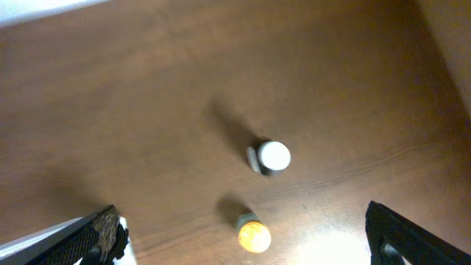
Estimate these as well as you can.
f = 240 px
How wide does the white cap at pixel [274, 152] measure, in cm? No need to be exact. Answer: 4 centimeters, roughly.
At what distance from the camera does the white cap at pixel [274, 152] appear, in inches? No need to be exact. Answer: Around 11 inches.
